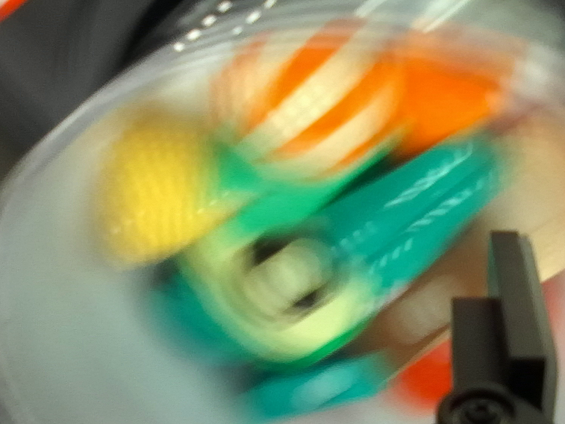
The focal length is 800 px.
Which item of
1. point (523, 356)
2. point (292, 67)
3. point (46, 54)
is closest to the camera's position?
point (523, 356)

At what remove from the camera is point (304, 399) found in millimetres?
285

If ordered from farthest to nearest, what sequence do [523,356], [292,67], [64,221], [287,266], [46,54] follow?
[46,54] > [287,266] > [64,221] > [292,67] > [523,356]

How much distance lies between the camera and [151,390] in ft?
0.923

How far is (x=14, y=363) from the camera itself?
23.2 cm

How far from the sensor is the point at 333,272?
0.847 ft

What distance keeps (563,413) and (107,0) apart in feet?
0.651

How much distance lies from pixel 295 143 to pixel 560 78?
8.0 centimetres

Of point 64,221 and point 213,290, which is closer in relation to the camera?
point 64,221

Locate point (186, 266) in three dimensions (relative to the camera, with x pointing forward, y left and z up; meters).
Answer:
(0.272, 0.031, -0.018)

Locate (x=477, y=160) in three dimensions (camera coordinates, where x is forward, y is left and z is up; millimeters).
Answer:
(224, -56, 15)

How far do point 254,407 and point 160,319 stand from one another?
4.6cm

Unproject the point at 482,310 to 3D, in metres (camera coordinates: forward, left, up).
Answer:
(0.126, -0.033, -0.016)

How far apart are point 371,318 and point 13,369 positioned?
0.109 m

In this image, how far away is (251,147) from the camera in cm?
22.7

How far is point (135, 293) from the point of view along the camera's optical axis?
28.2cm

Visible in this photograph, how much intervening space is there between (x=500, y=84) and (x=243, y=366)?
13.8 centimetres

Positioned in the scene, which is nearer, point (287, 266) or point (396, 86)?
point (396, 86)

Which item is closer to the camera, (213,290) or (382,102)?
(382,102)

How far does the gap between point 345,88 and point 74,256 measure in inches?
3.88

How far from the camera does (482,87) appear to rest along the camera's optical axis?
22.0cm

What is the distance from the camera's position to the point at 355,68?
0.701ft

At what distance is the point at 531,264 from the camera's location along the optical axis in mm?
125
